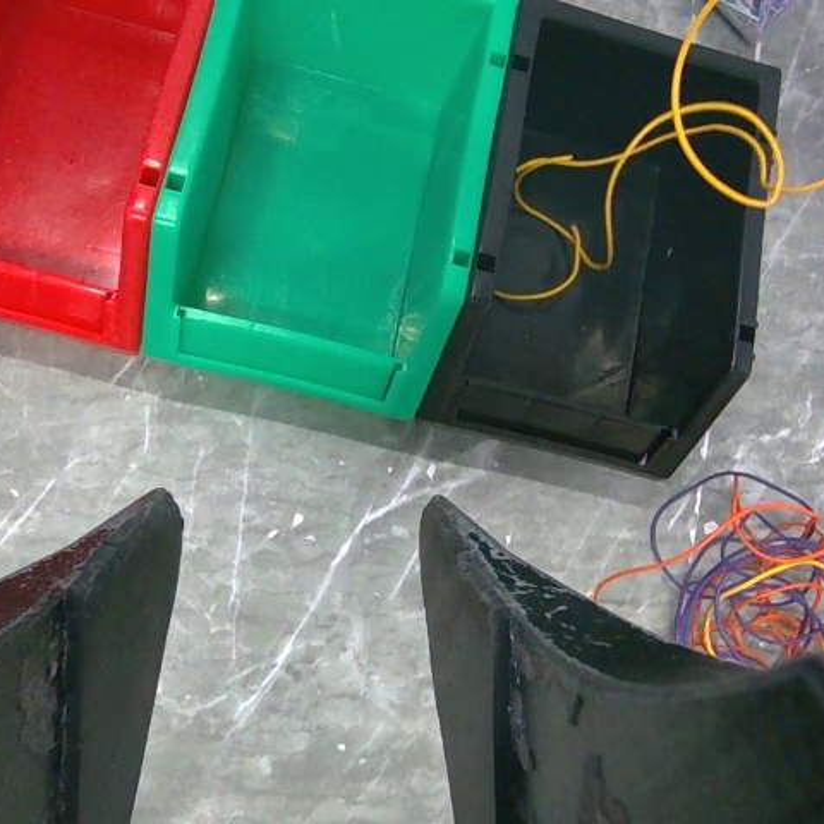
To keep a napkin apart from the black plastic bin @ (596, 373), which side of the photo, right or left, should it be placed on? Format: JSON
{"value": "left"}
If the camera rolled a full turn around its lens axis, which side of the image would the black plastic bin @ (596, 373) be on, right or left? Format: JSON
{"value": "right"}
